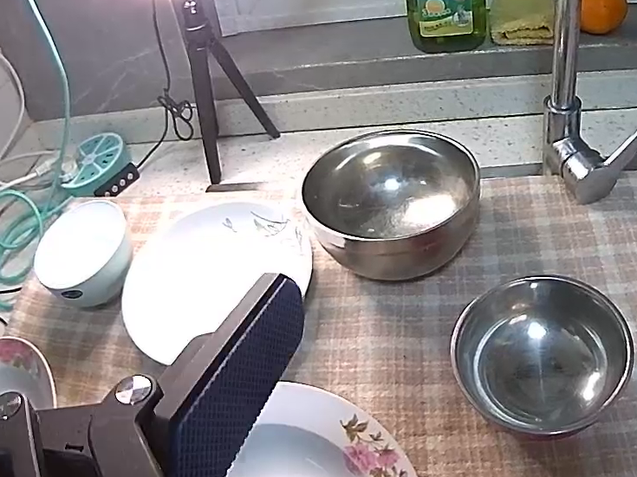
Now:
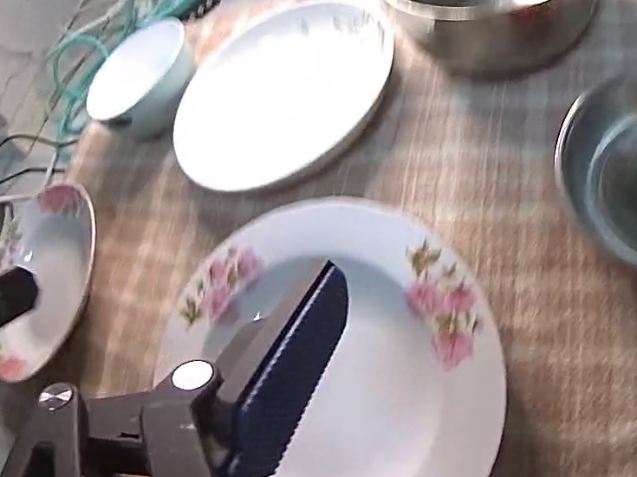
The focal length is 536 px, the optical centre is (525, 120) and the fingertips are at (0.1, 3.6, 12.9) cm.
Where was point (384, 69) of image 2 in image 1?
[304, 272]
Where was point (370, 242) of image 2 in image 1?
[310, 416]
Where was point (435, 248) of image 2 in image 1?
[363, 419]
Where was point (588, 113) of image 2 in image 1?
[472, 318]
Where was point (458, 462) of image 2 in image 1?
out of view
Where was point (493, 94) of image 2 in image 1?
[395, 295]
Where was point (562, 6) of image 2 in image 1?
[449, 230]
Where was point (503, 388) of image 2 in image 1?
out of view
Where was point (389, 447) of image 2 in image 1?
out of view
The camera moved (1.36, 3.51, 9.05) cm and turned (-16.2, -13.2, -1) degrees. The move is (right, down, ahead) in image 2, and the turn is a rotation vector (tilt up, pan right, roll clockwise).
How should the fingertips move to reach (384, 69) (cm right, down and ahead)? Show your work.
Same point in image 1: (304, 272)
Lens distortion: too large to triangulate
Depth ≈ 34.7 cm
Right of the camera ≈ -9.4 cm
Down from the camera ≈ -3.4 cm
From the fingertips = (right, down, depth) − fingertips = (-9.4, -3.4, 34.7) − (0.1, 3.6, 12.9) = (-9.5, -7.0, 21.8) cm
Is that point where the fingertips would close? no
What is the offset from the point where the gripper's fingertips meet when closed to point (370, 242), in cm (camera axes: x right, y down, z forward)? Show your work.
Same point in image 1: (310, 416)
Lens distortion: too large to triangulate
Depth ≈ 26.8 cm
Right of the camera ≈ -8.2 cm
Down from the camera ≈ 6.4 cm
From the fingertips = (right, down, depth) − fingertips = (-8.2, 6.4, 26.8) − (0.1, 3.6, 12.9) = (-8.3, 2.8, 13.9) cm
Is that point where the fingertips would close? no
